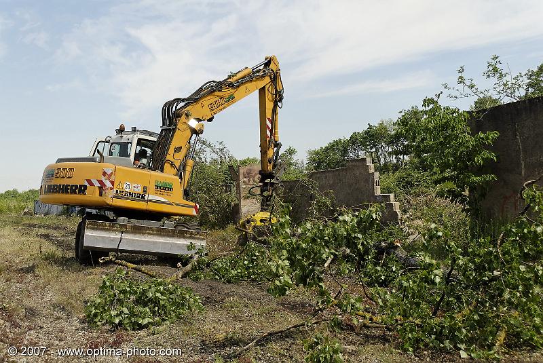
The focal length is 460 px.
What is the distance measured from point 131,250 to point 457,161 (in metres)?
6.17

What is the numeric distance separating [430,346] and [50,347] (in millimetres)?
3697

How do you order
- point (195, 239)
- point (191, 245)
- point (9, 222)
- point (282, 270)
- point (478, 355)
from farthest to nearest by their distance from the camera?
1. point (9, 222)
2. point (195, 239)
3. point (191, 245)
4. point (282, 270)
5. point (478, 355)

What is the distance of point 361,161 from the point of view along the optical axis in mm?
11672

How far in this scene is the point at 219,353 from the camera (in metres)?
4.26

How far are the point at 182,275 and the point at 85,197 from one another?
7.51 feet

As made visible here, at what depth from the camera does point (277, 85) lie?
466 inches

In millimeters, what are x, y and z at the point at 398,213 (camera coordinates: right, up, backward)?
(2826, -712, -10195)

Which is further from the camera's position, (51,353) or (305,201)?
(305,201)

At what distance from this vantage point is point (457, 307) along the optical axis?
16.1ft

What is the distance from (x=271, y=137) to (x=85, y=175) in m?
4.96

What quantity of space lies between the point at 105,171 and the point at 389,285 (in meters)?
5.19

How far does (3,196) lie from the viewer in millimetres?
52938

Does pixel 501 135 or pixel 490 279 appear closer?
pixel 490 279

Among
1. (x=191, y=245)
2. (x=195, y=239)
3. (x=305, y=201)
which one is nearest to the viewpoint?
(x=191, y=245)

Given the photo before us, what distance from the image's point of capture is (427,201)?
11.5m

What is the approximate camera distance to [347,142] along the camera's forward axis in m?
39.9

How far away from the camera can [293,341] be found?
4559 millimetres

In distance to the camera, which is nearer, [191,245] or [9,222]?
[191,245]

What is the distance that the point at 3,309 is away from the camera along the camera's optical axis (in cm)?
577

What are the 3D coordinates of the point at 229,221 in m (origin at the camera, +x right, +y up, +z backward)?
(-1.37, -1.31, -14.97)

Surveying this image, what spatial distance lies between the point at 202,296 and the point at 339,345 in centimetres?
300

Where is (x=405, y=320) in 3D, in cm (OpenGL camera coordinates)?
(130, -135, -445)
